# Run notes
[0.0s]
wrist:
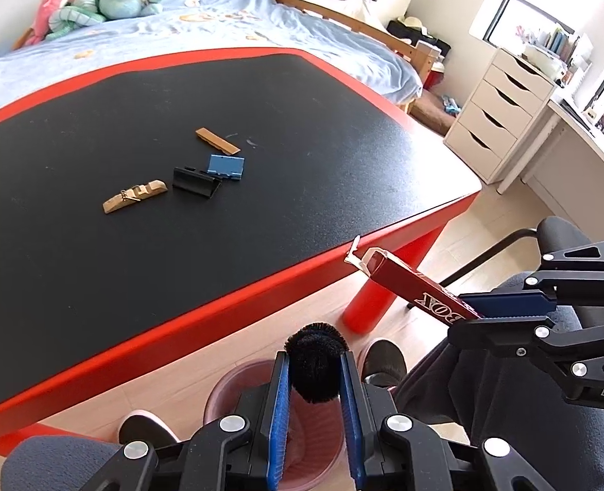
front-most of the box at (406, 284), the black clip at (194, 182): The box
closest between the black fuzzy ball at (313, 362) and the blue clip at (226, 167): The black fuzzy ball
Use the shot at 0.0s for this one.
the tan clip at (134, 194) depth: 24.3cm
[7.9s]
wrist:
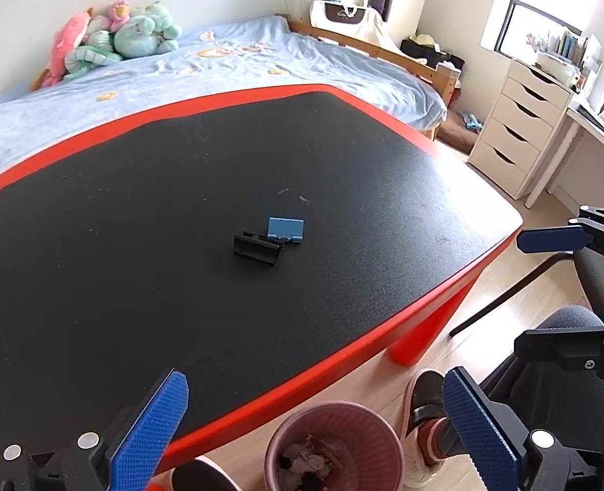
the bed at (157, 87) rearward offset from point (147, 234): 46.9cm
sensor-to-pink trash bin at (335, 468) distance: 50.4cm
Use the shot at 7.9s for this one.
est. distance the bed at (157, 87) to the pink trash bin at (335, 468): 103.4cm
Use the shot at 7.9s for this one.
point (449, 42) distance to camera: 176.8cm
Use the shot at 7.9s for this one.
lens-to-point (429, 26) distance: 179.1cm
